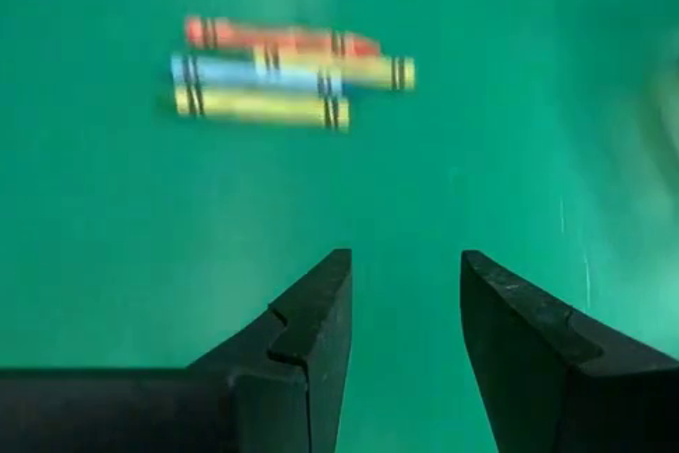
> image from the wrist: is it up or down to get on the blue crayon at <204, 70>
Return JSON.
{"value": "up"}
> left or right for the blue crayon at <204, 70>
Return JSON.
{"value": "left"}
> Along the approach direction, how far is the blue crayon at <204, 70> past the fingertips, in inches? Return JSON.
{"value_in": 4.6}
